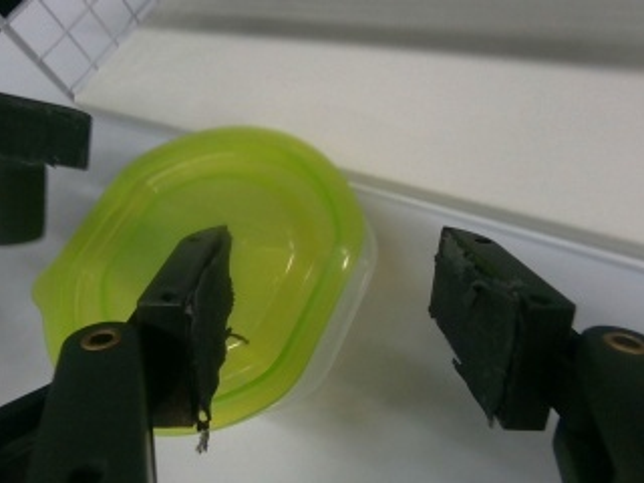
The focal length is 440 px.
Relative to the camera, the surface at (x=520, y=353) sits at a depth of 7.5 centimetres.
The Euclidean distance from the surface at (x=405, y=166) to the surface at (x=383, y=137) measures 2.0 centimetres.
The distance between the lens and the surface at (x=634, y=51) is 19.1 centimetres.
